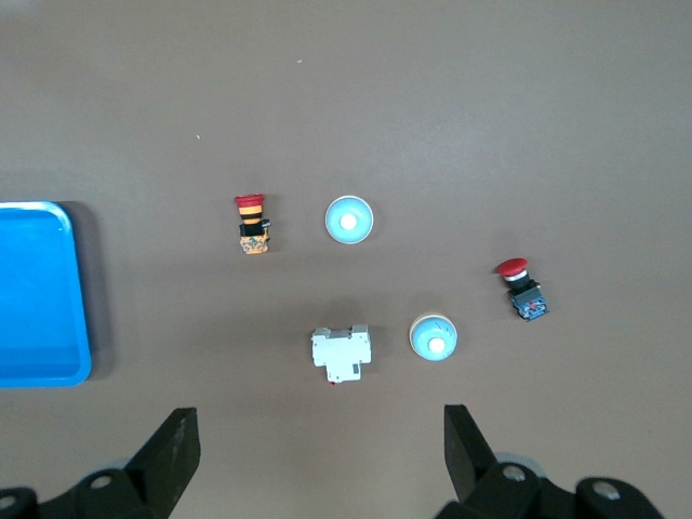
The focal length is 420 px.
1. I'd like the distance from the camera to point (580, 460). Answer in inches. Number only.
23.7
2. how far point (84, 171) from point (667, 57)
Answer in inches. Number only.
30.3
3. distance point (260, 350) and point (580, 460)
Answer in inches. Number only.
19.3
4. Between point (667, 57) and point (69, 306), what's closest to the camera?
point (667, 57)
